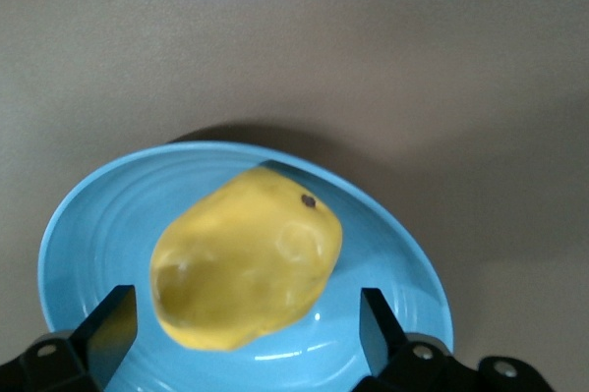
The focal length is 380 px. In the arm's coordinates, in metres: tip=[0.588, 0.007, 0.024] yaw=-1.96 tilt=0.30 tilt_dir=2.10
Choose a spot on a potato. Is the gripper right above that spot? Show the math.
Potato: at (246, 265)
Where the gripper would land: (252, 295)
Gap right in the image ~ 0.005 m
Gap up in the image ~ 0.032 m
Image right, in the arm's axes = (cos(yaw), sin(yaw)) = (cos(-1.96), sin(-1.96)) = (-0.379, -0.925)
Image up, in the arm's axes = (-sin(yaw), cos(yaw)) = (0.925, -0.379)
Move = gap right * image right + gap up * image up = 0.005 * (-0.379, -0.925) + 0.032 * (0.925, -0.379) = (0.028, -0.017) m
Goal = tip + move = (0.588, 0.007) + (0.028, -0.017) = (0.616, -0.010) m
Length of the move = sqrt(0.028**2 + (-0.017)**2) = 0.033 m
Lined up (within 0.02 m)? 0.033 >= 0.02, so no
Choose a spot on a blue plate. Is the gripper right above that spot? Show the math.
Blue plate: at (89, 235)
Where the gripper would land: (252, 295)
Gap right in the image ~ -0.084 m
Gap up in the image ~ 0.013 m
Image right, in the arm's axes = (cos(yaw), sin(yaw)) = (cos(-1.96), sin(-1.96)) = (-0.379, -0.925)
Image up, in the arm's axes = (-sin(yaw), cos(yaw)) = (0.925, -0.379)
Move = gap right * image right + gap up * image up = -0.084 * (-0.379, -0.925) + 0.013 * (0.925, -0.379) = (0.044, 0.073) m
Goal = tip + move = (0.588, 0.007) + (0.044, 0.073) = (0.632, 0.080) m
Length of the move = sqrt(0.044**2 + 0.073**2) = 0.085 m
Lined up (within 0.02 m)? 0.085 >= 0.02, so no
